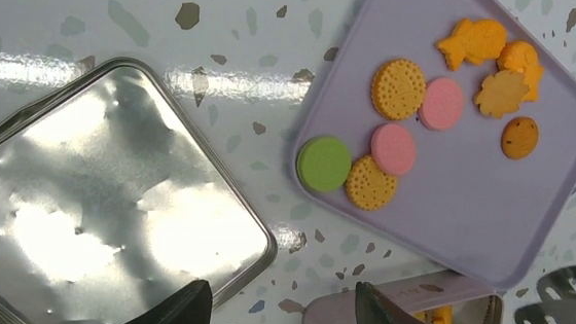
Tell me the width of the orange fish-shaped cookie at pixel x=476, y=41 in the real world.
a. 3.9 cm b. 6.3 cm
a. 3.9 cm
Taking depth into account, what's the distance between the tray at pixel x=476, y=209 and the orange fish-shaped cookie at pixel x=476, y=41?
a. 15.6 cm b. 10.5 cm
a. 15.6 cm
